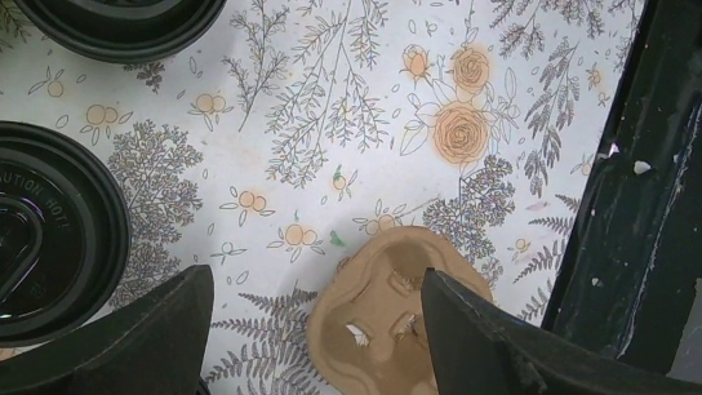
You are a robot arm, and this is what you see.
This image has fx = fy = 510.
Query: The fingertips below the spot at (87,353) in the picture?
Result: No.
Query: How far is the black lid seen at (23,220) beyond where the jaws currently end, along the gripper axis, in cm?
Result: Around 3.5 cm forward.
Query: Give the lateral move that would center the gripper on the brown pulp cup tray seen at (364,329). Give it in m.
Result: 0.029 m right, roughly.
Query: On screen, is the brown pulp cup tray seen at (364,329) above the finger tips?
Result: No.
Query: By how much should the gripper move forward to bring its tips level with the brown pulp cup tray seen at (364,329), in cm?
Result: 7.5 cm ahead.
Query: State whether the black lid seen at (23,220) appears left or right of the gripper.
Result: Left, I think.
